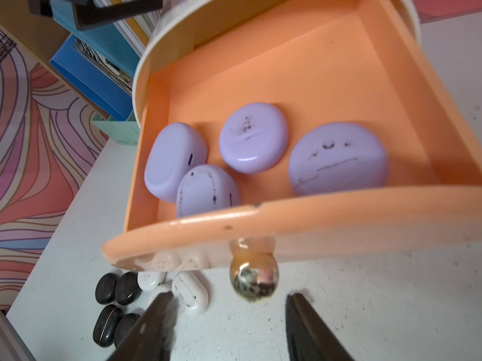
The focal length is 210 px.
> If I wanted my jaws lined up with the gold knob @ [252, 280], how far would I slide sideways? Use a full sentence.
The horizontal offset in the image from the tool tip to the gold knob @ [252, 280] is 0.8 centimeters to the right.
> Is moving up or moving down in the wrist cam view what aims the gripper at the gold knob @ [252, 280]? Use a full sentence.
In the wrist camera image, pointing straight at the gold knob @ [252, 280] requires the gripper to move up.
